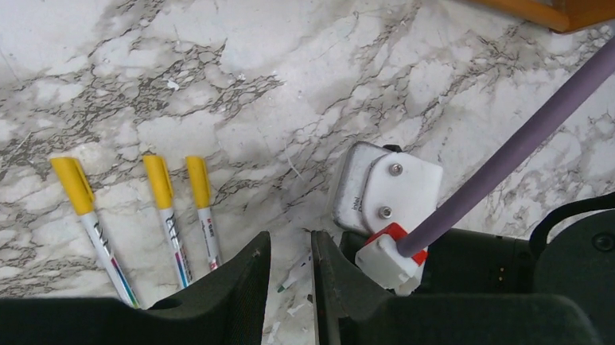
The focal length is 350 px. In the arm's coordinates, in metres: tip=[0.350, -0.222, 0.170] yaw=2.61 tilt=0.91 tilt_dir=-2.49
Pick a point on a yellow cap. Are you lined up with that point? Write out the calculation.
Yellow cap: pixel (67, 166)
Going straight down, the gripper lands at: (216, 207)
Gap right in the image: about -0.102 m
Gap up in the image: about 0.033 m
Image right, in the arm's axes = (cos(yaw), sin(yaw)) = (cos(2.61), sin(2.61)) = (-0.862, 0.507)
Image up, in the arm's axes = (-sin(yaw), cos(yaw)) = (-0.507, -0.862)
Move = gap right * image right + gap up * image up = -0.102 * (-0.862, 0.507) + 0.033 * (-0.507, -0.862) = (0.071, -0.080) m
New position = tip + move = (0.350, -0.222) + (0.071, -0.080) = (0.421, -0.302) m
Length of the move = sqrt(0.071^2 + (-0.080)^2) = 0.107 m
Lined up (within 0.02 m)? 0.107 >= 0.02, so no
